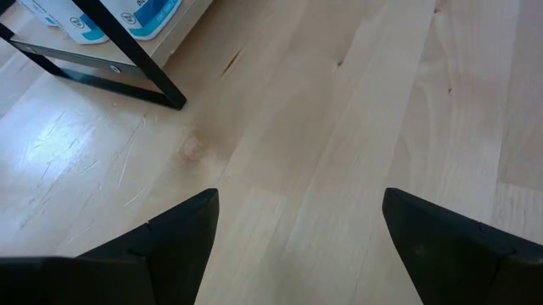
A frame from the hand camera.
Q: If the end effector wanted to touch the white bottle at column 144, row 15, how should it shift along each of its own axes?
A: 3.8 inches left, then 3.2 inches up, then 4.1 inches forward.
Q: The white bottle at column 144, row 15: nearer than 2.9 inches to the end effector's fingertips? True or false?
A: False.
